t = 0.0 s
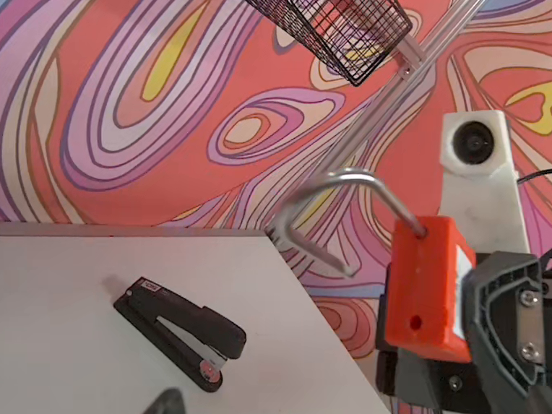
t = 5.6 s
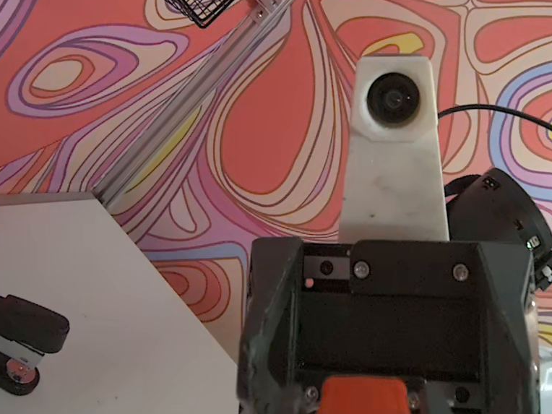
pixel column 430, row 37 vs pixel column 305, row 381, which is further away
pixel column 430, row 37
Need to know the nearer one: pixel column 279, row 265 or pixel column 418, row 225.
pixel column 279, row 265
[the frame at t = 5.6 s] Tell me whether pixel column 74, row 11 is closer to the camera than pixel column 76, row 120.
yep
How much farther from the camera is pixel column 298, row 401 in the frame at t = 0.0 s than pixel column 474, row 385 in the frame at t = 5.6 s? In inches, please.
20.6 inches
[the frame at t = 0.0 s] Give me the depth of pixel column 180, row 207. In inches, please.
about 32.2 inches
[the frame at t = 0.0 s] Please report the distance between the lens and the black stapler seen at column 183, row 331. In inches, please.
about 25.1 inches
